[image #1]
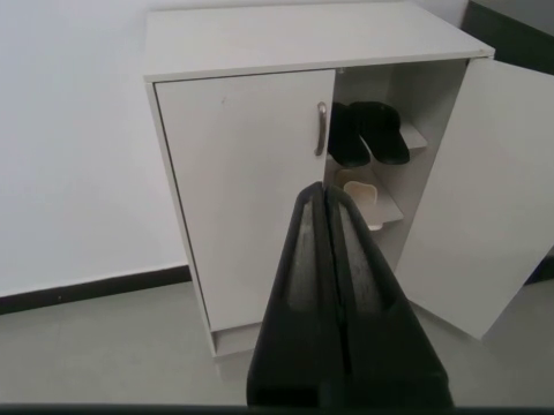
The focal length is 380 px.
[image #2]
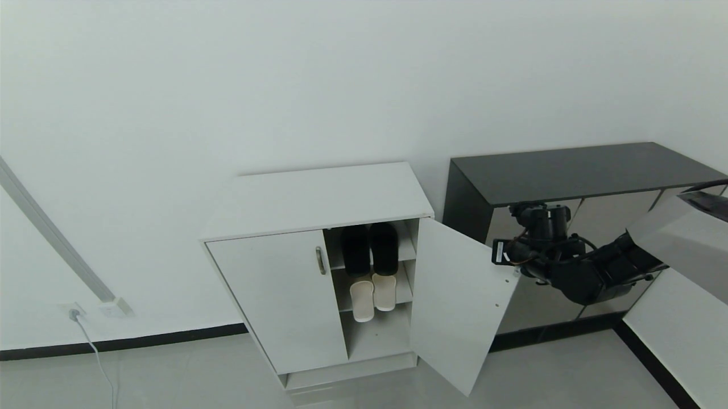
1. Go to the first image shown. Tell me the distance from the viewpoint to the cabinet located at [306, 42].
0.590 meters.
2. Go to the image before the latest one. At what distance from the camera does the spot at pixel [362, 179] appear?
1.080 meters.
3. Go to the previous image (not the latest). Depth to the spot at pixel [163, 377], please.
1.046 meters.
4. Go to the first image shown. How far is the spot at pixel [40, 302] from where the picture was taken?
1.161 meters.
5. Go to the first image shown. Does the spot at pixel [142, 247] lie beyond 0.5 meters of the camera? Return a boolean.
True
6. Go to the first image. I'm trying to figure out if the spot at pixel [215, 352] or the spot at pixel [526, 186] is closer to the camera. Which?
The spot at pixel [526, 186].
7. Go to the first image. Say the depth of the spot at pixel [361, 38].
0.610 meters.
